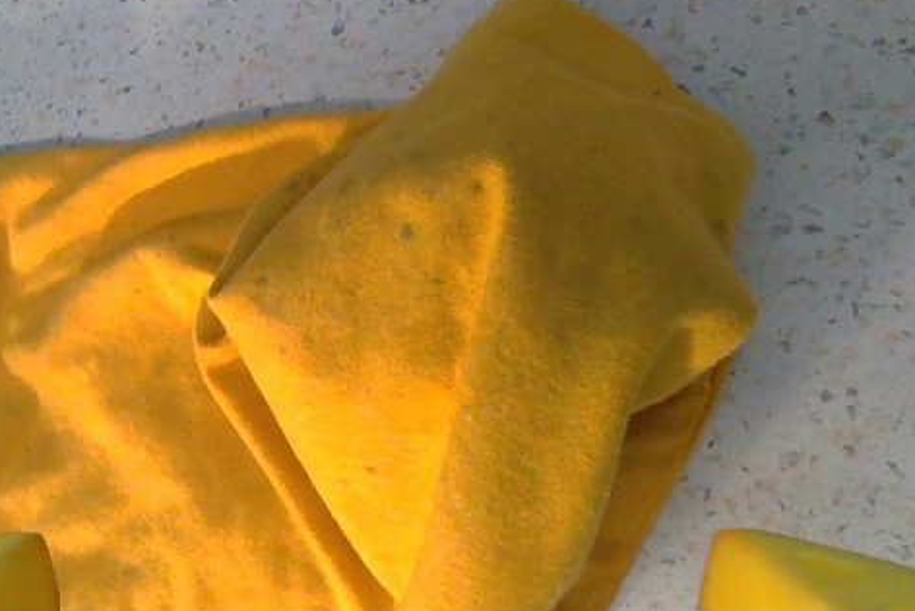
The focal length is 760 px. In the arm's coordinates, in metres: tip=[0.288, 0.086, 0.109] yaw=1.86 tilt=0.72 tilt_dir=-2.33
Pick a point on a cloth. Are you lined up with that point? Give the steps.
Cloth: pixel (338, 396)
Spot straight below the gripper: (469, 525)
Error right in the image ≈ -0.030 m
Error up in the image ≈ 0.021 m
Image right, in the arm's axes = (cos(yaw), sin(yaw)) = (cos(1.86), sin(1.86)) = (-0.285, 0.958)
Image up, in the arm's axes = (-sin(yaw), cos(yaw)) = (-0.958, -0.285)
Move = error right × image right + error up × image up = -0.030 × (-0.285, 0.958) + 0.021 × (-0.958, -0.285) = (-0.012, -0.035) m
Goal = tip + move = (0.288, 0.086) + (-0.012, -0.035) = (0.276, 0.051) m
Length of the move = √((-0.012)² + (-0.035)²) = 0.037 m
Lined up (within 0.02 m)? 0.037 ≥ 0.02, so no
